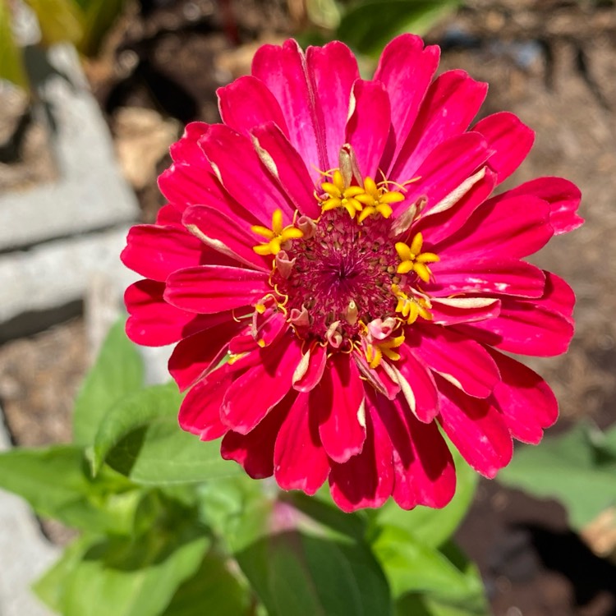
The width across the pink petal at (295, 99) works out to 11 millimeters.
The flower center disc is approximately 20 millimeters in width.
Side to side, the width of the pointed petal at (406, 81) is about 8 millimeters.
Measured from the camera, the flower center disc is 176 millimeters away.
